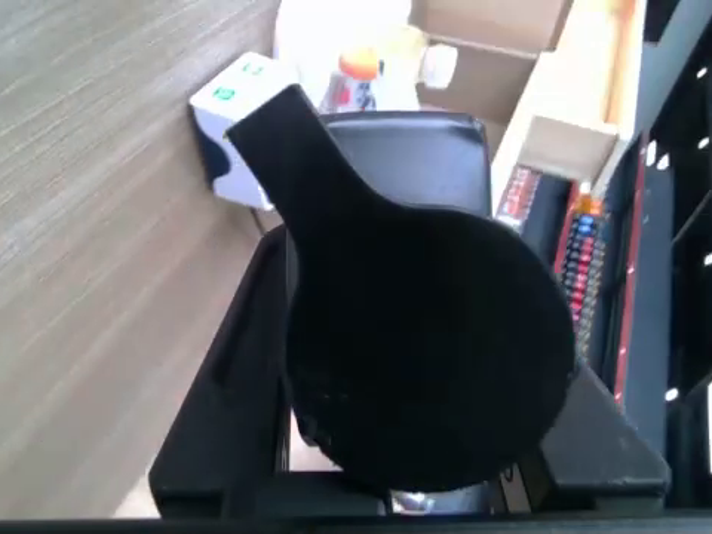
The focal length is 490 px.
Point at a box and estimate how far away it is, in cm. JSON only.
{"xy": [251, 80], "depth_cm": 41.3}
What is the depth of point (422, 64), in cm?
47.0
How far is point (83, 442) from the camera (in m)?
0.466
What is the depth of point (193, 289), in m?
0.545
